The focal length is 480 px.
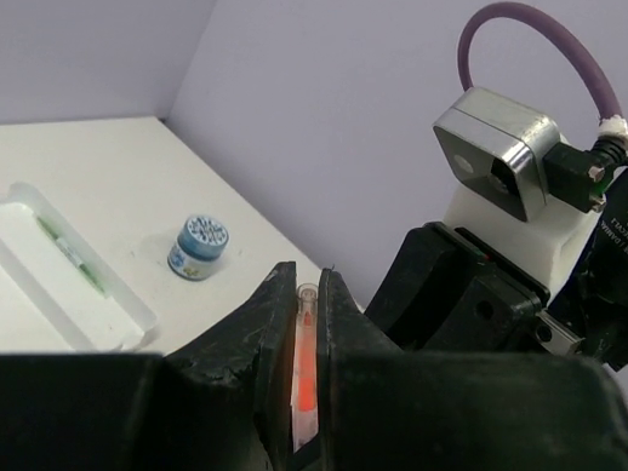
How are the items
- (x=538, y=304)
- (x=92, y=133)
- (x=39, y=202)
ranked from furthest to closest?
(x=92, y=133)
(x=39, y=202)
(x=538, y=304)

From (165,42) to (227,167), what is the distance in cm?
25.4

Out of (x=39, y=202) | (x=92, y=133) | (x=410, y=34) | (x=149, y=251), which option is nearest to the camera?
(x=39, y=202)

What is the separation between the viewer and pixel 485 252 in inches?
7.68

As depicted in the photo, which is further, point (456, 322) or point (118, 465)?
point (456, 322)

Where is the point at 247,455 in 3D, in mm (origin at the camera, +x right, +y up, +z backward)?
(-8, -28, -62)

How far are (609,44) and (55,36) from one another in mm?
768

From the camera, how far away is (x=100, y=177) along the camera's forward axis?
2.421 feet

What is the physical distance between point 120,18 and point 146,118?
0.742 feet

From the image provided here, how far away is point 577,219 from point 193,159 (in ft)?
2.72

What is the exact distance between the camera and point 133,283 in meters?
0.62

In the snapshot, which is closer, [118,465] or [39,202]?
[118,465]

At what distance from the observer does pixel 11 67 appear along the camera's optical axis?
2.186 ft

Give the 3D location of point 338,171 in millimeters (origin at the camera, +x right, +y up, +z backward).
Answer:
(44, 114, -846)

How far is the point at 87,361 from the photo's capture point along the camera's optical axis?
3.5cm

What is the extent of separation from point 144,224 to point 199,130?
1.081 feet

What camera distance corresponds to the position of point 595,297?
22.5cm

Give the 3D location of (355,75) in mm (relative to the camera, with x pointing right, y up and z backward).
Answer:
(70, 267, -786)

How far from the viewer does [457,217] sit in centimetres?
20.7

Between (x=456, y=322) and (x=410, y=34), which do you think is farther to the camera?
(x=410, y=34)

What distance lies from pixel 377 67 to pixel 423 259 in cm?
64.3

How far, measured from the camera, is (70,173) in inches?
28.00

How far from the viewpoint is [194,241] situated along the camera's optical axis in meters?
0.64
